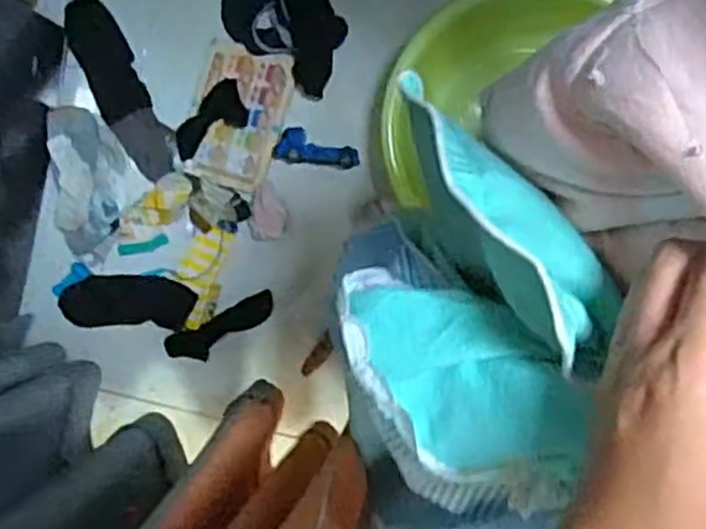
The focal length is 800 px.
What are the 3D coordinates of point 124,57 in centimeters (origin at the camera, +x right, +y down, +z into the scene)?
(-37.7, -34.1, 128.7)

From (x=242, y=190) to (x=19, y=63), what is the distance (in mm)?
389

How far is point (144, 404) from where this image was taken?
1281 mm

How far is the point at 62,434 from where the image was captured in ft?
3.302

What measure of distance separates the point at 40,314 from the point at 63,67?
1.291 feet

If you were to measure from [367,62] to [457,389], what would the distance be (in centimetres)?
92.8

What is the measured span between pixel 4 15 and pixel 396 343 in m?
0.983

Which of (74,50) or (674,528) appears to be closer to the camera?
(674,528)

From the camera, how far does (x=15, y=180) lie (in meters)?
1.209

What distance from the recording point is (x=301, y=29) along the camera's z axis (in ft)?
4.084

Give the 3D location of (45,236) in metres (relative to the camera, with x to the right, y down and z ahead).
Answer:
(-0.491, -0.045, 1.250)

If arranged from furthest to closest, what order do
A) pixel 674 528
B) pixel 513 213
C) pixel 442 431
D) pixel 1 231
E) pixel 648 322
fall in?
pixel 1 231 > pixel 442 431 > pixel 513 213 > pixel 648 322 > pixel 674 528

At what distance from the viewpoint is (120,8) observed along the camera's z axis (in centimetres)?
126.0

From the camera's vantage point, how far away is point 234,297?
1267 mm

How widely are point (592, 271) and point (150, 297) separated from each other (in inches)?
39.32

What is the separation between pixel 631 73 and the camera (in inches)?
12.62

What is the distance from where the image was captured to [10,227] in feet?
3.981

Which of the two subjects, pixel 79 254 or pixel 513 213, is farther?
pixel 79 254

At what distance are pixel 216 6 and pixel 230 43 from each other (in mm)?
67

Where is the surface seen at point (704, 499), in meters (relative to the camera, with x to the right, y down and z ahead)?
(0.117, 0.078, 0.283)

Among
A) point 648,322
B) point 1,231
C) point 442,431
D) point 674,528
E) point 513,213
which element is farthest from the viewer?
point 1,231

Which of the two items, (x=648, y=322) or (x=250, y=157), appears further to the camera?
(x=250, y=157)

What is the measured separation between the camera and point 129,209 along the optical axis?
4.143 feet
